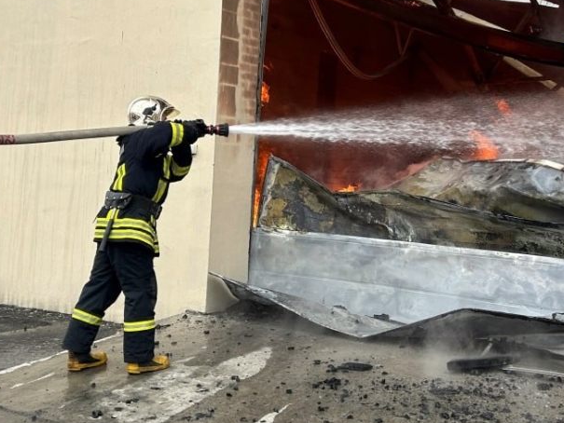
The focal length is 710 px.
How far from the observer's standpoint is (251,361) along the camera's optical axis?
14.5ft

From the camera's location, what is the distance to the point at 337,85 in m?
8.69

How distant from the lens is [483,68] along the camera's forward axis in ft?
28.9

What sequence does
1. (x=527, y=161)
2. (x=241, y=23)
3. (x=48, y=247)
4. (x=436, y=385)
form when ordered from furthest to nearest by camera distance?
(x=48, y=247) → (x=241, y=23) → (x=527, y=161) → (x=436, y=385)

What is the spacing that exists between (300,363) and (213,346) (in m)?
0.73

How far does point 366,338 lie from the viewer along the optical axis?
180 inches

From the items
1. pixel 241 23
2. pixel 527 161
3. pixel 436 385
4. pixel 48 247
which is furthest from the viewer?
pixel 48 247

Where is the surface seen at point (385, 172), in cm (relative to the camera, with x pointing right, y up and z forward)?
(129, 48, 872)

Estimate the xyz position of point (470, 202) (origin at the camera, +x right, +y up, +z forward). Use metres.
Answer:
(1.32, 0.06, 4.90)

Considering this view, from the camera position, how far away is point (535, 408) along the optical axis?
3435 mm

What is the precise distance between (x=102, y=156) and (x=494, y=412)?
3965 millimetres

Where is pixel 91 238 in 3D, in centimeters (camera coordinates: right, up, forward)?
(-160, -23, 618)

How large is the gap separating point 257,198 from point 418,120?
458 centimetres

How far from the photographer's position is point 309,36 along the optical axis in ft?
27.4

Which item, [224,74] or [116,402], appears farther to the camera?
[224,74]

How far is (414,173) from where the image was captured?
5.91m

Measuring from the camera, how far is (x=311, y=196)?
216 inches

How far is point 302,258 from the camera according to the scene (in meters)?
5.35

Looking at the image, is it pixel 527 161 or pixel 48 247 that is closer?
pixel 527 161

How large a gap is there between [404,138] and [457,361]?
5.60 metres

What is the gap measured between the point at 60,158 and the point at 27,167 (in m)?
0.46

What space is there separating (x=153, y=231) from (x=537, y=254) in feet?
7.86

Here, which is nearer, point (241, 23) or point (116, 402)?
point (116, 402)
